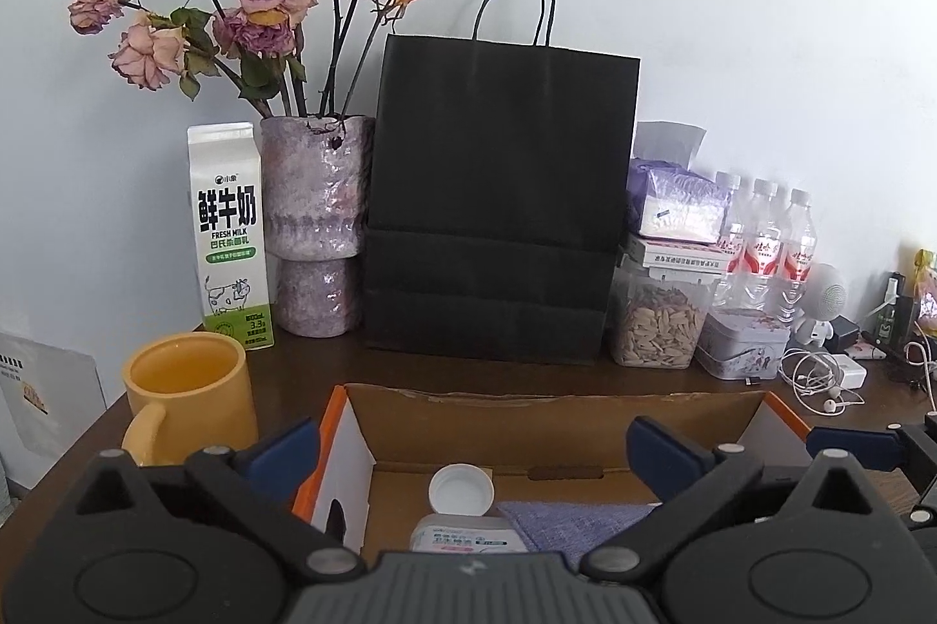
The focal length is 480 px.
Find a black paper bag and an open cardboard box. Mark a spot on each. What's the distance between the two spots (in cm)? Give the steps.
Black paper bag: pixel (497, 194), depth ≈ 46.0 cm
Open cardboard box: pixel (542, 420), depth ≈ 31.8 cm
Difference in the image plane ≈ 18.6 cm
Depth difference = 46.0 − 31.8 = 14.2 cm
Total distance = √(difference in the image plane² + depth difference²) = √(18.6² + 14.2²) = 23.4 cm
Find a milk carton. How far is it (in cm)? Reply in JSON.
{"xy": [233, 233], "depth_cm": 41.8}
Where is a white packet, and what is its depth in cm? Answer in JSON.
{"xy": [468, 536], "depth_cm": 21.5}
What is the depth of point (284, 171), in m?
0.434
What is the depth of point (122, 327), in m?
0.637
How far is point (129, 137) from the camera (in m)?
0.532
